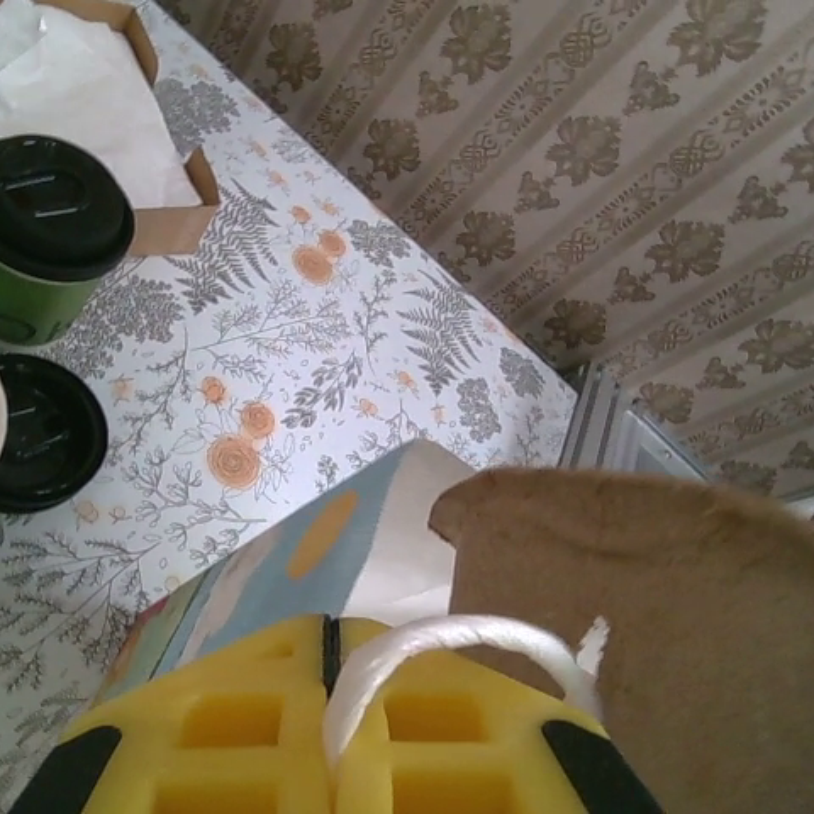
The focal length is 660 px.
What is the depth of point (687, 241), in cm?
63.4
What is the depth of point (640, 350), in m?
0.728
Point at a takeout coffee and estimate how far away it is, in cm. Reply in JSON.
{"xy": [38, 238], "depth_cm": 32.3}
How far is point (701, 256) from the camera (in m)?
0.637
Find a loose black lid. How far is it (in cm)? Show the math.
Pixel: (50, 433)
Opposite edges: (45, 509), (50, 360)
Size in pixels = √((50 - 45)² + (509 - 360)²) = 149 px
Physical size ≈ 8.8 cm
Distance from the camera = focal length × physical size / size in pixels = 660 × 8.8 / 149 = 39.0 cm
